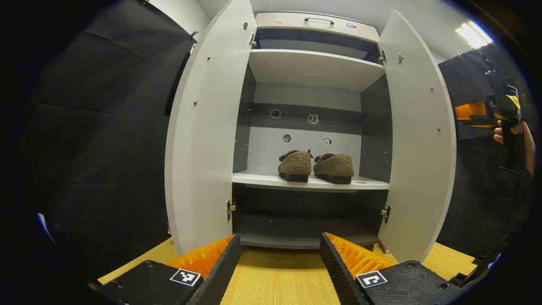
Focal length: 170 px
Relative to the camera, the spot at pixel 224,97 sits at a depth of 39 cm.
Checking the spot at pixel 290,196 against the spot at pixel 278,237, the one with less depth is the spot at pixel 278,237.
From the viewpoint of this photo, the spot at pixel 296,280 is 44 cm away.
Out of the spot at pixel 300,165 and the spot at pixel 266,105, the one further from the camera is the spot at pixel 266,105.
The camera sees the spot at pixel 395,59 at a depth of 37 cm.
Measured in 3D, the distance from the spot at pixel 290,196 to the spot at pixel 300,165 is 41 cm.
As the crow flies, the spot at pixel 266,105 to the spot at pixel 278,237 is 67 cm.
